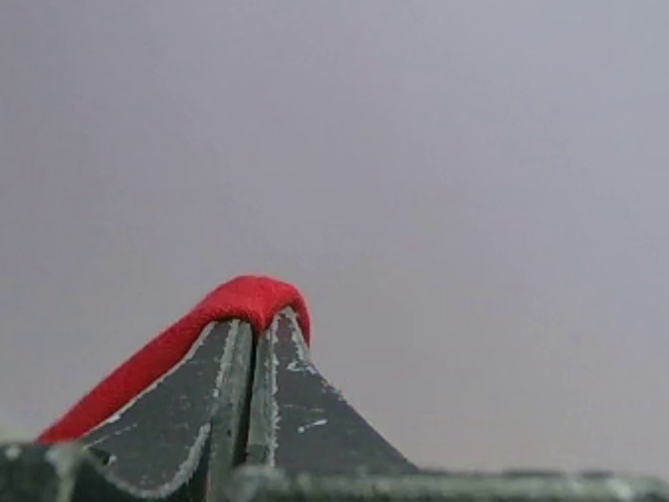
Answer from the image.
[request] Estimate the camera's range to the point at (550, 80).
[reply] It's 651 millimeters away.
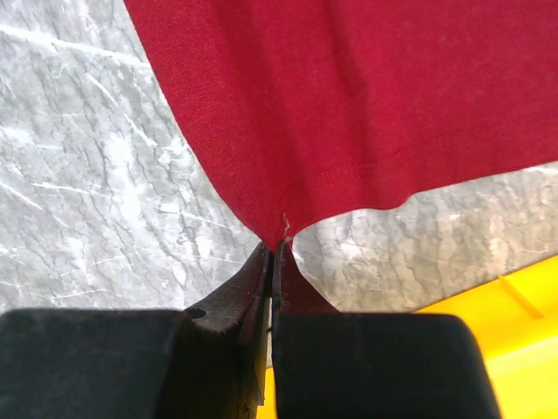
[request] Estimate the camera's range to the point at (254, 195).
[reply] It's 180 millimeters away.
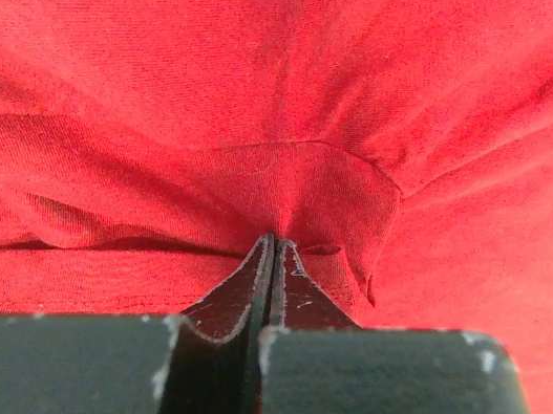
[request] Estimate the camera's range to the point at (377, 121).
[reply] It's 144 millimeters away.
